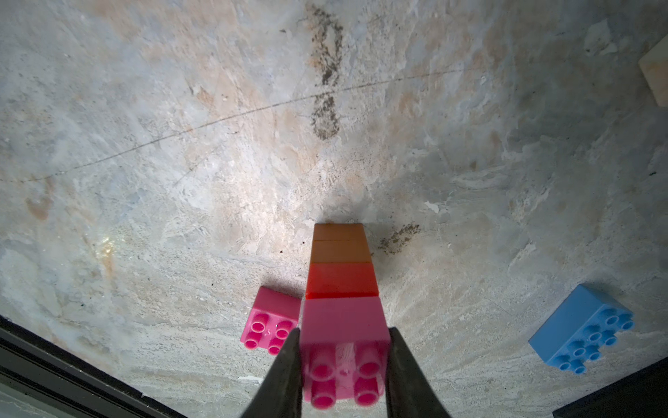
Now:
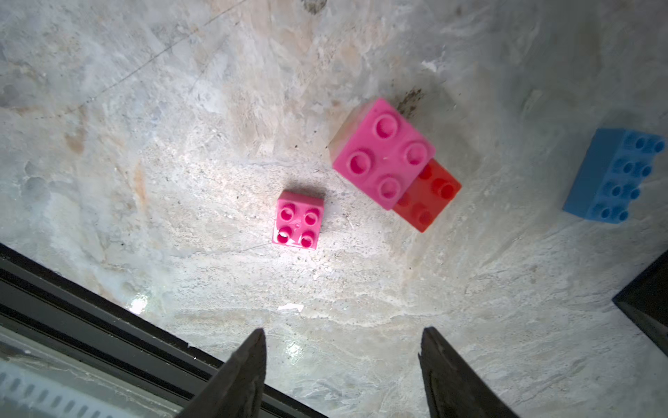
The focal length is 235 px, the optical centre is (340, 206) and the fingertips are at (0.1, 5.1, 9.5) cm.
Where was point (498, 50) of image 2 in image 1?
[504, 205]
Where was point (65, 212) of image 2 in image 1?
[21, 268]
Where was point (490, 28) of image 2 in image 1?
[501, 185]
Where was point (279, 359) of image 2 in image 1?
[232, 416]
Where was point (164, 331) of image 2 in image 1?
[118, 380]
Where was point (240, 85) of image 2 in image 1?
[230, 189]
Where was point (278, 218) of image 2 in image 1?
[250, 324]
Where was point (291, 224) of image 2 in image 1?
[262, 331]
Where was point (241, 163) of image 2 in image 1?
[221, 257]
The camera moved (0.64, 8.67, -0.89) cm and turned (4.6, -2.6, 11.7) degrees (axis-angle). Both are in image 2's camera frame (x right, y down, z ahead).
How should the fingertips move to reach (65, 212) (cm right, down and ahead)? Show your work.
Match in image 1: (21, 268)
Lens distortion: small
Corrected for the turn = (21, 268) rotated by (-4.6, 2.6, -11.7) degrees = (59, 346)
Disparity in y = 346 − 212 = 134 px
Pixels from centre = 346 − 206 = 140 px
Depth = (focal length × move down − pixels from centre × move ahead) ÷ disparity = (235 × 8.67 − 140 × (-0.89)) ÷ 134 = (2037.45 − (-124.6)) ÷ 134 = 2162.05 ÷ 134 = 16.1 cm
Right of the camera = (x − centre x) × depth ÷ focal length = (65 − 340) × 16.1 ÷ 235 = -18.8 cm
Down from the camera = (y − centre y) × depth ÷ focal length = (212 − 206) × 16.1 ÷ 235 = 0.4 cm
From the fingertips = (right, down, depth) − fingertips = (-18.8, 0.4, 16.1) − (0.1, 5.1, 9.5) = (-18.9, -4.7, 6.6) cm
Between the fingers? no
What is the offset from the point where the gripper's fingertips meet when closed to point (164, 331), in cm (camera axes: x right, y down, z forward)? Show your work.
Match in image 1: (118, 380)
Lens distortion: small
Corrected for the turn = (118, 380) rotated by (-4.6, 2.6, -11.7) degrees = (165, 446)
Disparity in y = 446 − 331 = 115 px
Pixels from centre = 446 − 206 = 240 px
Depth = (focal length × move down − pixels from centre × move ahead) ÷ disparity = (235 × 8.67 − 240 × (-0.89)) ÷ 115 = (2037.45 − (-213.6)) ÷ 115 = 2251.05 ÷ 115 = 19.6 cm
Right of the camera ≈ -14.8 cm
Down from the camera ≈ 9.8 cm
From the fingertips = (right, down, depth) − fingertips = (-14.8, 9.8, 19.6) − (0.1, 5.1, 9.5) = (-14.9, 4.7, 10.1) cm
Between the fingers? no
